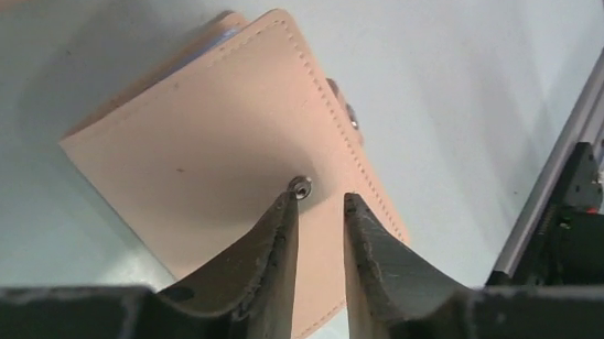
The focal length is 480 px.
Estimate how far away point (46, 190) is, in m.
0.135
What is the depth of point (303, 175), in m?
0.156
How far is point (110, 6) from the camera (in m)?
0.147
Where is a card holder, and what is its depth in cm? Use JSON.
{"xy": [193, 149], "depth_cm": 13.6}
